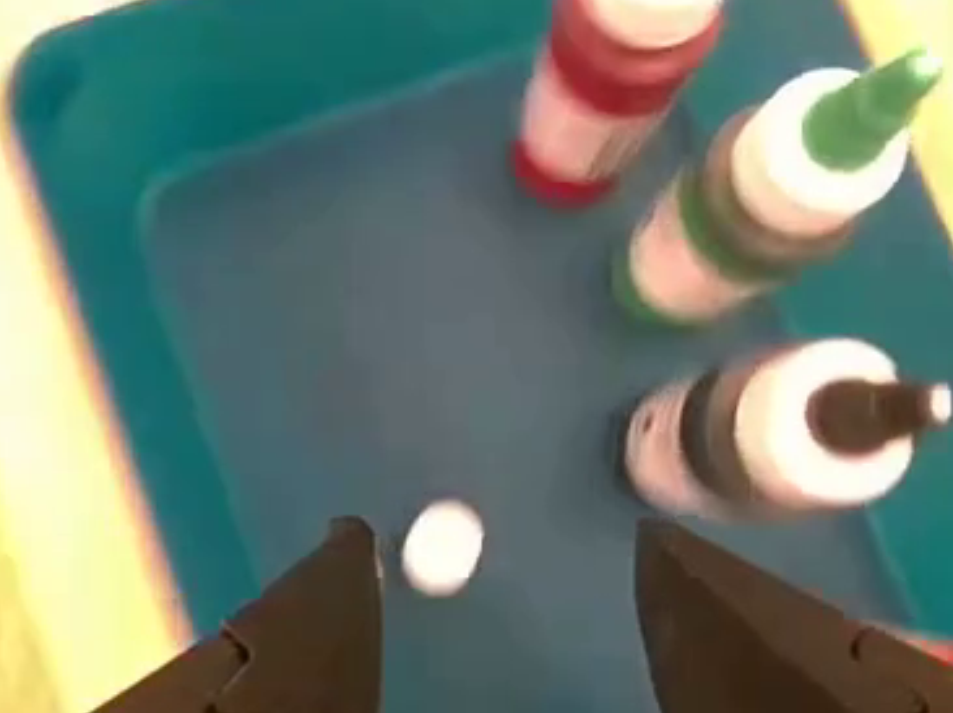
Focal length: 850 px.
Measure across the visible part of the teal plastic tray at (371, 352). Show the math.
Physical span ≈ 18.5 cm
Edge pixels: (160, 531), (951, 253)
Span in pixels = sqrt((951 - 160)^2 + (531 - 253)^2) = 838 px
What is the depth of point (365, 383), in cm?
24.1
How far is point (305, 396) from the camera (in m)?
0.240
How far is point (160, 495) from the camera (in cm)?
18.8
